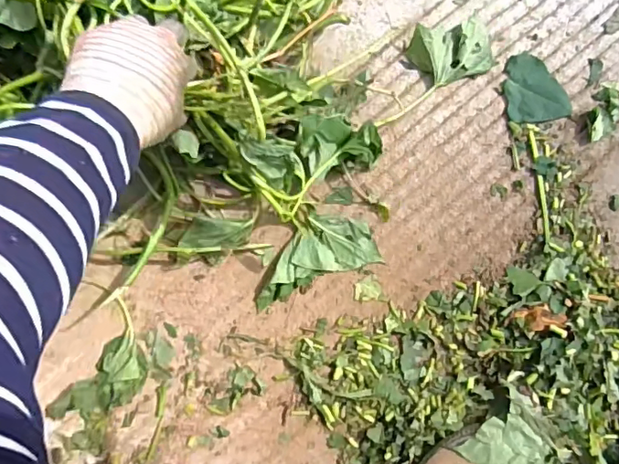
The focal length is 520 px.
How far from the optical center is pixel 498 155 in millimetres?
619

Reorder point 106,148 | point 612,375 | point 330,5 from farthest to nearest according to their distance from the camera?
point 330,5
point 612,375
point 106,148

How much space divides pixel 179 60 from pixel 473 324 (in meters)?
0.417

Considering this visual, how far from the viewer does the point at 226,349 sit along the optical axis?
0.643 m

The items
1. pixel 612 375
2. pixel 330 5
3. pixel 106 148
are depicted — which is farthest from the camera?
pixel 330 5

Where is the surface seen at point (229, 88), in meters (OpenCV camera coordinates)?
(-0.067, -0.132, 0.502)

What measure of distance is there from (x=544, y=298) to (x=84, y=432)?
0.553m

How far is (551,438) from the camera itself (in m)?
0.545

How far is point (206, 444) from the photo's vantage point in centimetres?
63.5

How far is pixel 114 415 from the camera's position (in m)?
0.645

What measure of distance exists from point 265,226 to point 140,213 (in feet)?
0.478

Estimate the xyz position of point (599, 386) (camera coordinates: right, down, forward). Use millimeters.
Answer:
(336, 179, 549)

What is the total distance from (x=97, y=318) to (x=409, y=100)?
1.506ft

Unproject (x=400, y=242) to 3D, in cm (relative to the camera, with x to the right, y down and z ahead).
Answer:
(11.6, 1.3, 62.7)

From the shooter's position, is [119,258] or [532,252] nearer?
[532,252]

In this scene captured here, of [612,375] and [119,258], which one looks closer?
[612,375]

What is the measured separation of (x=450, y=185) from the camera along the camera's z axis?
2.052 ft

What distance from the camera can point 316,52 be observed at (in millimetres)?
659

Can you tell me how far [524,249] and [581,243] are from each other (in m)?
0.070

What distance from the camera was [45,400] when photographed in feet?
2.168

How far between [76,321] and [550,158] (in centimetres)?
60.3

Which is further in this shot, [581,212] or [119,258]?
[119,258]

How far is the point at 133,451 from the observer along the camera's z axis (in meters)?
0.644
